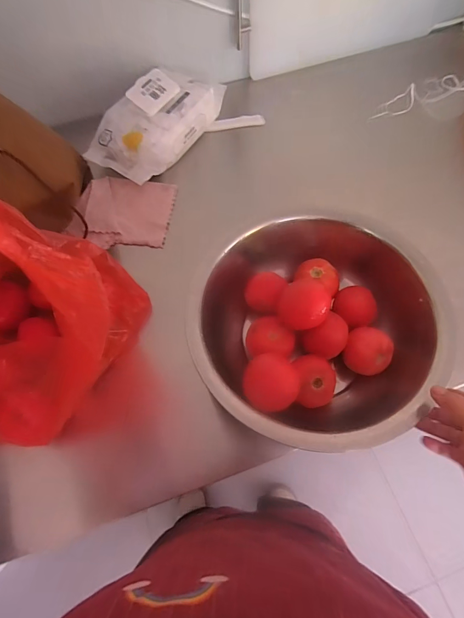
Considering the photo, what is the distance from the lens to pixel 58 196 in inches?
19.48

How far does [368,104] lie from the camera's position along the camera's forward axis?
31.81 inches

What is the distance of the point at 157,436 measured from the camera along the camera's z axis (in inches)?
40.15

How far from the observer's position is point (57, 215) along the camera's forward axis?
510 millimetres

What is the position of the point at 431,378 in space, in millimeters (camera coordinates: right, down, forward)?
(240, 84, 409)

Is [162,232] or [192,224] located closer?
[162,232]

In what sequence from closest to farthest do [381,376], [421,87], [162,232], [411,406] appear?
[411,406], [381,376], [162,232], [421,87]

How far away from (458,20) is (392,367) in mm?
1005

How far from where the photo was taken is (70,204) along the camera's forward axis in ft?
1.77

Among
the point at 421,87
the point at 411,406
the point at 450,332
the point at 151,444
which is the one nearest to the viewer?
the point at 411,406

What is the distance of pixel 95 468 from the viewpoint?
1.00 meters

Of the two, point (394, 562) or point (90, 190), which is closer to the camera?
point (90, 190)

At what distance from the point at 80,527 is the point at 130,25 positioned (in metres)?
1.30

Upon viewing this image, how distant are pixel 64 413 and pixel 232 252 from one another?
1.003 ft

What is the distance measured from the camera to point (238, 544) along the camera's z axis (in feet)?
0.98

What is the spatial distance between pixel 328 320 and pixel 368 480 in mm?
1030

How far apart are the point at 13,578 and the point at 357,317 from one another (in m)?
1.19

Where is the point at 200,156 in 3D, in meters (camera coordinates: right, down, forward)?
(-0.070, -0.338, 0.754)

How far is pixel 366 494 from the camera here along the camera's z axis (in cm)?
122.1

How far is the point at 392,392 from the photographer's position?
0.48 meters

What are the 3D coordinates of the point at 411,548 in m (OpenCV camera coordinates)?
(0.589, 0.789, 1.117)

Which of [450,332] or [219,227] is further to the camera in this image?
[219,227]

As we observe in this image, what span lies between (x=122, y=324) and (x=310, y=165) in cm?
63.9
